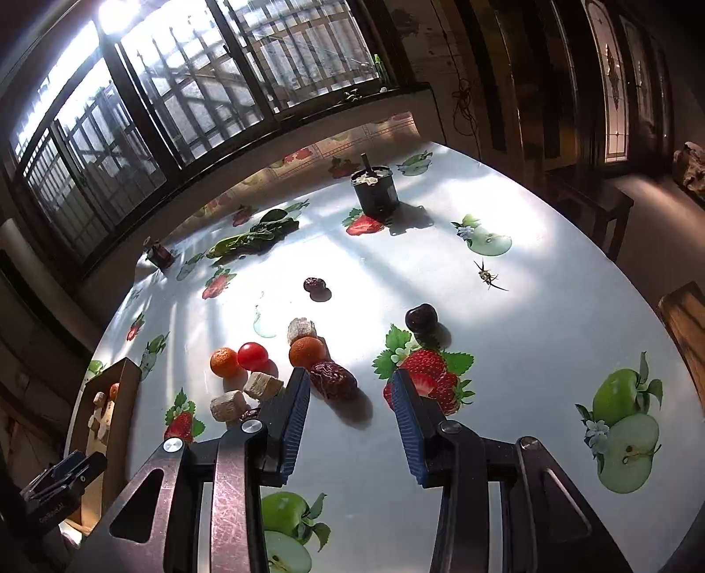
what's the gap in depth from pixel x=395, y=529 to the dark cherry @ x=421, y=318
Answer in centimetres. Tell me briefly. 8.4 centimetres.
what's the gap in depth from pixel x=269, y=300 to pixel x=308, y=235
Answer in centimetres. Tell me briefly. 7.9 centimetres.
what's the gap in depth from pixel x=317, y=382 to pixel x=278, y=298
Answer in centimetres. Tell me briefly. 12.0 centimetres.
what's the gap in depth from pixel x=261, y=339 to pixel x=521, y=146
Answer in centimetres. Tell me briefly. 57.7 centimetres.
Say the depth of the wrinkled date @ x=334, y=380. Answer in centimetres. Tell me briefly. 19.6 centimetres.
